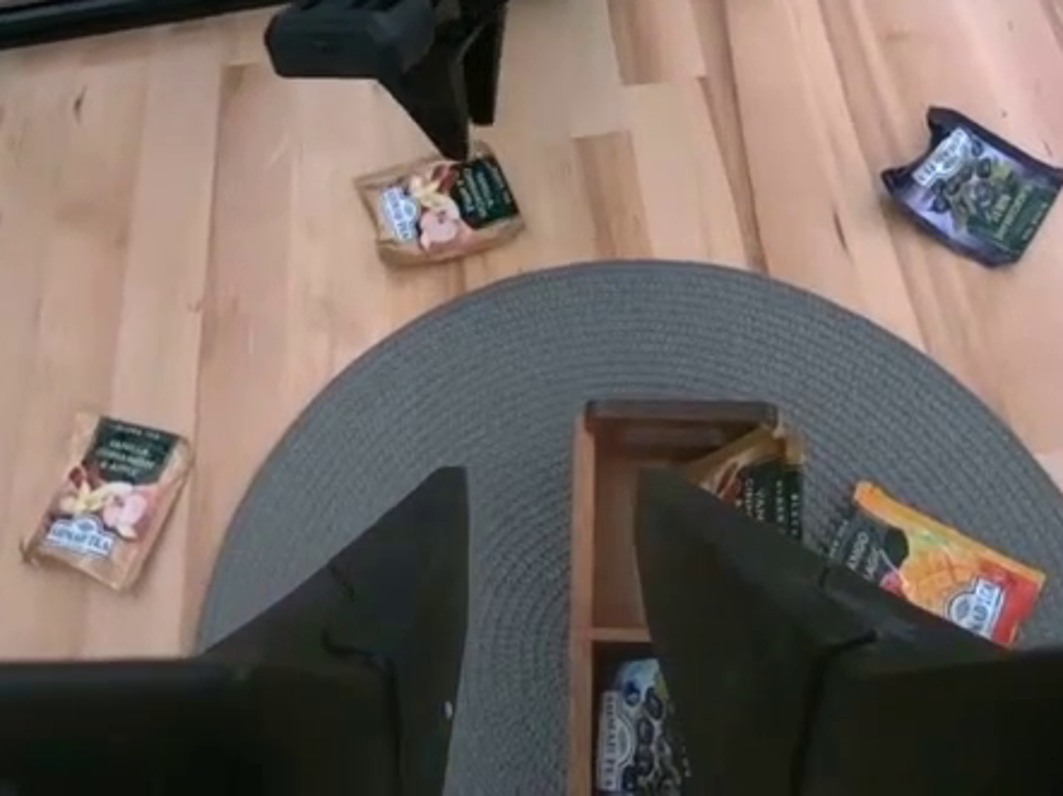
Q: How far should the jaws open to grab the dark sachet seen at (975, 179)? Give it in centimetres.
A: 6.7 centimetres.
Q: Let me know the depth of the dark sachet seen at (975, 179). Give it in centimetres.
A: 37.0 centimetres.
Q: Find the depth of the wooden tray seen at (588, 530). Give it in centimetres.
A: 28.9 centimetres.
